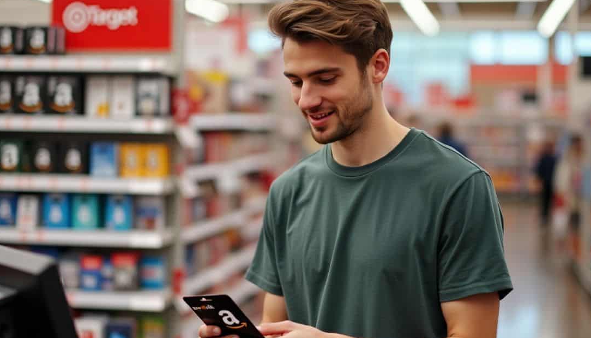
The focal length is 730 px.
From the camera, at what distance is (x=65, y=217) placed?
403cm

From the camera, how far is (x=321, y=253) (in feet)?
6.06

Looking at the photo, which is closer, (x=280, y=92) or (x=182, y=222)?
(x=182, y=222)

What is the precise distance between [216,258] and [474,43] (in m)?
20.9

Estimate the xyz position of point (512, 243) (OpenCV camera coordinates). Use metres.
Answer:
(3.65, 1.26, 12.37)

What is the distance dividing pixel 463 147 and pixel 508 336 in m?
3.19

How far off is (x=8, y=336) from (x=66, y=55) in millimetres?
2887

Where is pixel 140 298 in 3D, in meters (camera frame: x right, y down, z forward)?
(-0.84, 0.70, 3.93)

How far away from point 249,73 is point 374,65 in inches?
224

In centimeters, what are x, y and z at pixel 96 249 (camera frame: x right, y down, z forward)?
(-114, 46, 418)

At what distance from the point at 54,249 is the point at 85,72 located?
1.03 metres

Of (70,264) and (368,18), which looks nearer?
(368,18)

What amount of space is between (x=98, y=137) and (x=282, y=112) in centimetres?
366

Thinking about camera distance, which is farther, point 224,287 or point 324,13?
point 224,287

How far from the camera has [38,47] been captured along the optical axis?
3.91 meters

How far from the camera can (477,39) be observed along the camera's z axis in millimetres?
24396

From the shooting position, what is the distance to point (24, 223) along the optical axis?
4.04 meters

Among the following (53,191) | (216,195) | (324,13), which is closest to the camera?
(324,13)

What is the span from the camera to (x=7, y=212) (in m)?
4.05

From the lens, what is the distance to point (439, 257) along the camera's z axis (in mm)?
1730

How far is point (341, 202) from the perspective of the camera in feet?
6.08

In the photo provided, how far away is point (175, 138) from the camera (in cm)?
410

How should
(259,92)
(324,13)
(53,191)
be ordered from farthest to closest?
(259,92) → (53,191) → (324,13)
